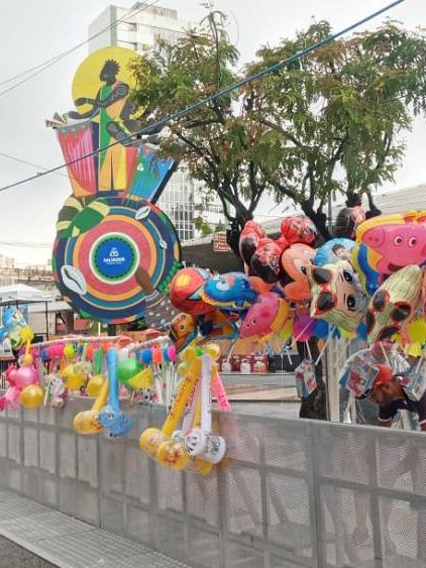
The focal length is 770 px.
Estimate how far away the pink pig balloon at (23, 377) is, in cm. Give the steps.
Endpoints: (8, 377), (38, 377)
Physical span ≈ 33.4 cm
Span in pixels = 38 - 8 = 30 px
Distance = focal length × physical span / span in pixels = 770 × 33.4 / 30 = 857.3 cm
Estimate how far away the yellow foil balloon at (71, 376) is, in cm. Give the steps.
Endpoints: (68, 364), (81, 387)
Physical span ≈ 27.5 cm
Span in pixels = √((81 - 68)² + (387 - 364)²) = 26 px
Distance = focal length × physical span / span in pixels = 770 × 27.5 / 26 = 814.4 cm
